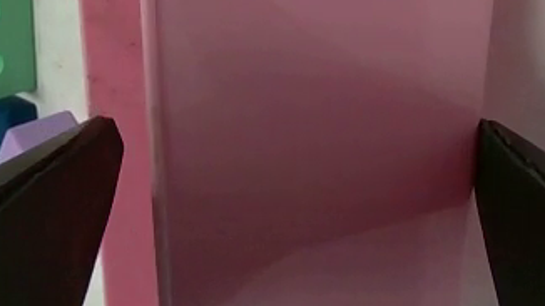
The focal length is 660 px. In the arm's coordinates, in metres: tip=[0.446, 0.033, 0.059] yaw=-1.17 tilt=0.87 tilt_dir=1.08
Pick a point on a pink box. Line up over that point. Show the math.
Pink box: pixel (306, 34)
Spot straight below the gripper: (295, 134)
Error right in the image ≈ 0.018 m
Error up in the image ≈ 0.029 m
Image right, in the arm's axes = (cos(yaw), sin(yaw)) = (cos(-1.17), sin(-1.17)) = (0.390, -0.921)
Image up, in the arm's axes = (-sin(yaw), cos(yaw)) = (0.921, 0.390)
Move = error right × image right + error up × image up = 0.018 × (0.390, -0.921) + 0.029 × (0.921, 0.390) = (0.034, -0.005) m
Target = tip + move = (0.446, 0.033) + (0.034, -0.005) = (0.480, 0.028) m
Length of the move = √(0.034² + (-0.005)²) = 0.034 m
Lined up to begin with (within 0.02 m)? 0.034 ≥ 0.02, so no
